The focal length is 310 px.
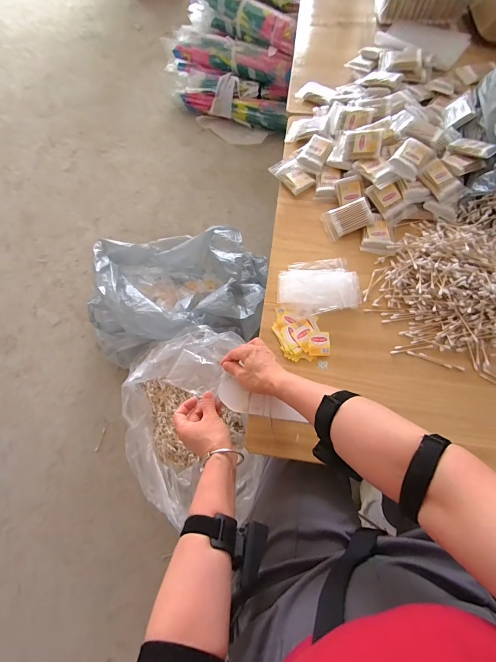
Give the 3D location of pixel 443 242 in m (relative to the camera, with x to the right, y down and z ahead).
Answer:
(0.323, -0.147, 0.507)

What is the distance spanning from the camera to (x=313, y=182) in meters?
0.62

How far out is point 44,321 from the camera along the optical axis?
1157 mm

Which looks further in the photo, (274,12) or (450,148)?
(274,12)

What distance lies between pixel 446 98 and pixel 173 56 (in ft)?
4.11

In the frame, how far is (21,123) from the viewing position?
1483mm

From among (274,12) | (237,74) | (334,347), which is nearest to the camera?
(334,347)

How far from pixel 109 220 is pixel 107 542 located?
1.15m

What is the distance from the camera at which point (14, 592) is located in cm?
87.4

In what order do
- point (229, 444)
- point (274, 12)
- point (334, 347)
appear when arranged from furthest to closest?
point (274, 12)
point (334, 347)
point (229, 444)

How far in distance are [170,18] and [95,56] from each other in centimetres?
43.8

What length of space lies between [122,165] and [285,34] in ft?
2.66

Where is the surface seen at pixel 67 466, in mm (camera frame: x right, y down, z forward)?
(-573, 431, 974)

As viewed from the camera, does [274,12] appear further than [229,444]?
Yes

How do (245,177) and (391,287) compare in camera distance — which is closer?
(391,287)

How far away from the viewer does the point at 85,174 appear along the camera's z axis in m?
1.35

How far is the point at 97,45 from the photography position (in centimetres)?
164.5

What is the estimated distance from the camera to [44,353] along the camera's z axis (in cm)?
113.7

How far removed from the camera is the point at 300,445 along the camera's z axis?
0.47 m

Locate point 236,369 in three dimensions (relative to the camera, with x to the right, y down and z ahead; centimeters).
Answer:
(-1.8, 6.0, 47.5)

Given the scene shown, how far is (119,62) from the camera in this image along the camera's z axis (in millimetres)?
1574

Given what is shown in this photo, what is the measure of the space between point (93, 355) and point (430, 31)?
4.304 ft

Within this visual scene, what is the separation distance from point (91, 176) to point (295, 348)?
1.33 meters
